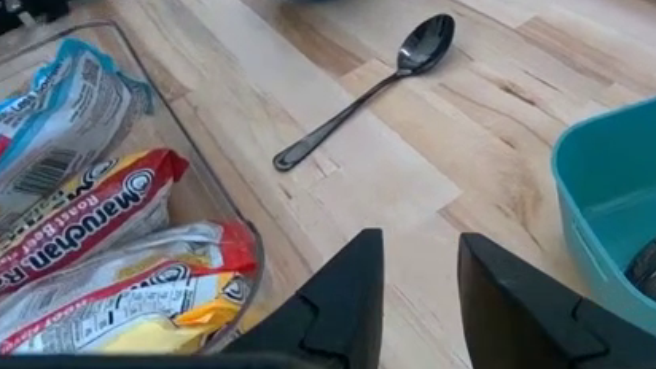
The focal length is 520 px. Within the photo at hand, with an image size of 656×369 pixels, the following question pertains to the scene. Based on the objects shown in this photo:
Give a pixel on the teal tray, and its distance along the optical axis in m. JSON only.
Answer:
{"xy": [612, 194], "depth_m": 0.260}

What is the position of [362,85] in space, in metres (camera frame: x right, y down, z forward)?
(0.026, -0.075, 0.385)

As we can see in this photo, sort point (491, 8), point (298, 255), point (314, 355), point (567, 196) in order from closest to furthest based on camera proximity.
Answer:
point (314, 355) → point (567, 196) → point (298, 255) → point (491, 8)

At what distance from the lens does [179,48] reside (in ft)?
1.598

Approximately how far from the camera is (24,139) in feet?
0.871

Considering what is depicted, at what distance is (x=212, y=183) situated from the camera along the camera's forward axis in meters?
0.360

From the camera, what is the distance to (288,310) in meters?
0.071

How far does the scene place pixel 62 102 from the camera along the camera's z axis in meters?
0.273

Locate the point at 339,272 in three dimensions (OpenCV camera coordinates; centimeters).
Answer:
(0.2, 1.4, 8.3)

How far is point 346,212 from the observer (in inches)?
12.31

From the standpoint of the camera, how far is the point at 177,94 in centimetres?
43.9

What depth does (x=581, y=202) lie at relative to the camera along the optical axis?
259 mm

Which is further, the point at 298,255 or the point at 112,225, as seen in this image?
the point at 298,255

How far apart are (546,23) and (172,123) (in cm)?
29.9

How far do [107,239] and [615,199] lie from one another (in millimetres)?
260

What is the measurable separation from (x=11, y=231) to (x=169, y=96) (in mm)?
196

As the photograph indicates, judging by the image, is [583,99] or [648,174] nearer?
[648,174]

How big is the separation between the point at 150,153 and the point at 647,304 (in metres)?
0.236
